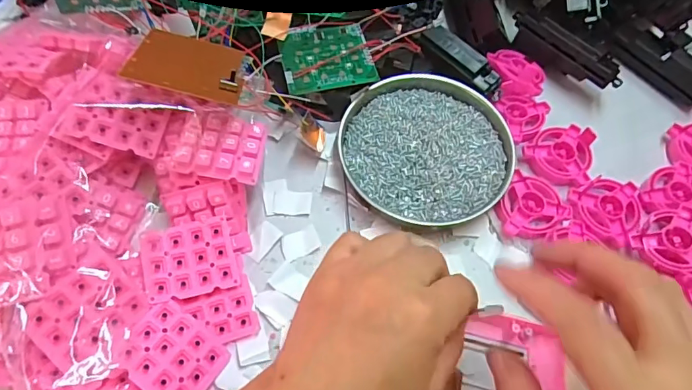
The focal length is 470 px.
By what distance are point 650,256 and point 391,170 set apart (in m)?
0.199

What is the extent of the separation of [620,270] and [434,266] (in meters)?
0.086

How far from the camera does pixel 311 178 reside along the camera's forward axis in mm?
380

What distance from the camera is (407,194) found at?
36.8 cm

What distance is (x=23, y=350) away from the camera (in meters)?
0.280

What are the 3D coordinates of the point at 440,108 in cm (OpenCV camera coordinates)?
(8.1, -7.4, 40.3)

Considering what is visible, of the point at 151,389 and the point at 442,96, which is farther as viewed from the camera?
the point at 442,96

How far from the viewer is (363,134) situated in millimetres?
383

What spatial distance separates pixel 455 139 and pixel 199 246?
217mm

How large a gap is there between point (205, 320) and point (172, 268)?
42mm

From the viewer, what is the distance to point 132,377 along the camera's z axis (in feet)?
0.912

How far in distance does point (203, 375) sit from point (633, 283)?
24.9 centimetres

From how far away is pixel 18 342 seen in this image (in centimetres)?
27.7

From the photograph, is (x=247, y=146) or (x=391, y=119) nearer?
(x=247, y=146)

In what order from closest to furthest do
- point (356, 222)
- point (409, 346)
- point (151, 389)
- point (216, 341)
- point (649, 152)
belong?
point (409, 346), point (151, 389), point (216, 341), point (356, 222), point (649, 152)

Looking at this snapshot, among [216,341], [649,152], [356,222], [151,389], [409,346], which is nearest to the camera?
[409,346]

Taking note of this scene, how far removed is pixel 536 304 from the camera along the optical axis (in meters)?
0.197

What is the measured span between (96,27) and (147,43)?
69mm

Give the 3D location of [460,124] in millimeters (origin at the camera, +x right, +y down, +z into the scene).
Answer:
(96, -59, 392)

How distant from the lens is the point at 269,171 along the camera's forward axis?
38.0cm

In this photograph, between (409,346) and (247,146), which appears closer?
(409,346)

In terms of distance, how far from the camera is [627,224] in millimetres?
364

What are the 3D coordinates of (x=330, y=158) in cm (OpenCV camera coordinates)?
(-1.3, -3.0, 38.5)
